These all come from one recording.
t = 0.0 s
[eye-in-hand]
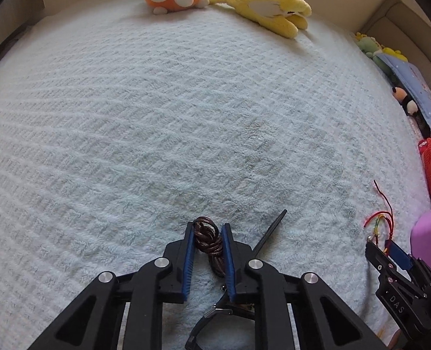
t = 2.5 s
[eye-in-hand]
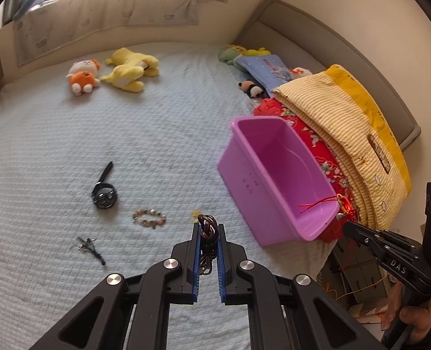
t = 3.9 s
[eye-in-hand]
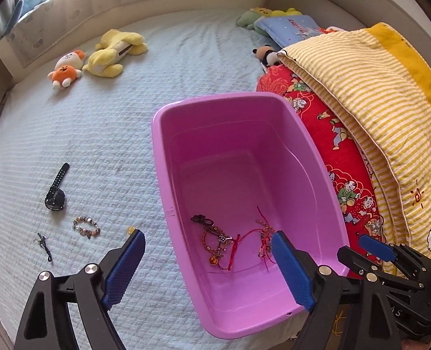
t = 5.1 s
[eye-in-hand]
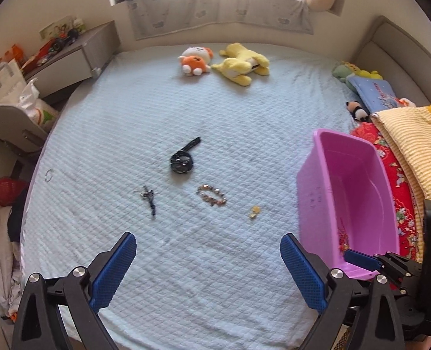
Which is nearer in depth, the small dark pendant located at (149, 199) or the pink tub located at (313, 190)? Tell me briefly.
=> Looks like the pink tub.
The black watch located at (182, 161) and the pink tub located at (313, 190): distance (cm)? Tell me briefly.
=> Roughly 35.1 cm.
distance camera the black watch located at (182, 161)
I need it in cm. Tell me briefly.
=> 50.1 cm from the camera.
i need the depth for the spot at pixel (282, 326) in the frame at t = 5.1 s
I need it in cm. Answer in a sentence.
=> The spot at pixel (282, 326) in the frame at t = 5.1 s sits about 33.3 cm away.
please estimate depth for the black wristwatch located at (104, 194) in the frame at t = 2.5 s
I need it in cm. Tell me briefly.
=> Somewhere near 37.4 cm.
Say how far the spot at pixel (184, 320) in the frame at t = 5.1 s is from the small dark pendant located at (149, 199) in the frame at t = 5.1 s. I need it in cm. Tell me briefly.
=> Just about 34.6 cm.
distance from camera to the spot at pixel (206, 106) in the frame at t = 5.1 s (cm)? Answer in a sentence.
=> It's roughly 65.6 cm from the lens.
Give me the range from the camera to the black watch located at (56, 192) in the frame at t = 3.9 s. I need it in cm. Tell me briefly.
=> 33.6 cm from the camera.
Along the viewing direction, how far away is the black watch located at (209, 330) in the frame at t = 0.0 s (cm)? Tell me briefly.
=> 9.2 cm or so.
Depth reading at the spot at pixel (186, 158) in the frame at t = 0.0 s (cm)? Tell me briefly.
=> 13.2 cm.
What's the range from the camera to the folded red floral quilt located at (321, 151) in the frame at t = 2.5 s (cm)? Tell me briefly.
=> 55.8 cm from the camera.
